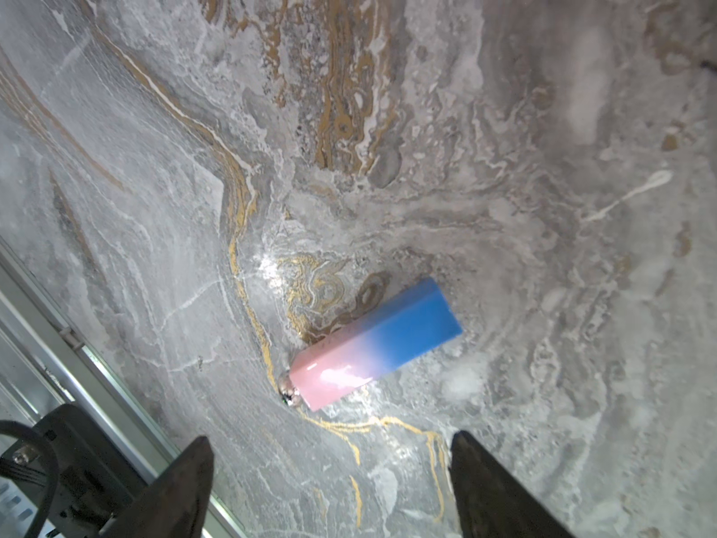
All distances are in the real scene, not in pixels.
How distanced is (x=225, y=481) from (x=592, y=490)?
0.181 metres

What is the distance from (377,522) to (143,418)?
0.448ft

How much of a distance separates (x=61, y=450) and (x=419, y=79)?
10.23 inches

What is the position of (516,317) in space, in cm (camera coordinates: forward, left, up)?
(12.9, -6.3, -1.9)

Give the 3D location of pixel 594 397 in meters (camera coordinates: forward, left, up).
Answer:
(0.134, -0.097, -0.050)

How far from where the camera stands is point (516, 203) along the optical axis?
119 millimetres

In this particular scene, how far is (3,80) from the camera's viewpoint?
120 millimetres

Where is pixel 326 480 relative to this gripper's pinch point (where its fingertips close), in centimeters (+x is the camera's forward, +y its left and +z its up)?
(6.0, 0.9, -5.1)

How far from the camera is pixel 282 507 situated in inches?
6.31

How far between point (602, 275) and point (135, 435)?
239mm

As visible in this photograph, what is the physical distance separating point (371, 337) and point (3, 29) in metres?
0.194

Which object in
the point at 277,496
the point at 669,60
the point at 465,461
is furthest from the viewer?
the point at 277,496

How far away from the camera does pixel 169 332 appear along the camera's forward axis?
5.58 inches

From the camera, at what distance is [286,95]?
0.115 meters

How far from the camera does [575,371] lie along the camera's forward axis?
132 mm

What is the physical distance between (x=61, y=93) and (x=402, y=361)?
0.178 m

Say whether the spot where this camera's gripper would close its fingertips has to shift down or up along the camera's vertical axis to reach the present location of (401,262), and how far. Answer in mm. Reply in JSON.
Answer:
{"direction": "up", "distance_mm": 55}

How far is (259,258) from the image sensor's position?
0.130m

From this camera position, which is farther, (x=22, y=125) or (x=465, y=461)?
(x=22, y=125)

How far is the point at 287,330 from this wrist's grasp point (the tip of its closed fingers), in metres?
0.056

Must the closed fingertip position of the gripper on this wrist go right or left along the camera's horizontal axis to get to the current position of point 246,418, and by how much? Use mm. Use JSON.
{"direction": "left", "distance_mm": 50}

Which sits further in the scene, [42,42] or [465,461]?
[42,42]

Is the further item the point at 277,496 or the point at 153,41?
the point at 277,496

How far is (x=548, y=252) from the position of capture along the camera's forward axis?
0.401 ft

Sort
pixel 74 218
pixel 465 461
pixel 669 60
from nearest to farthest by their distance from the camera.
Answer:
pixel 465 461
pixel 669 60
pixel 74 218

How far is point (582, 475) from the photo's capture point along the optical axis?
14.2 cm

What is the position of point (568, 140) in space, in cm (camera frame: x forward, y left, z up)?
(11.3, -7.3, 4.2)
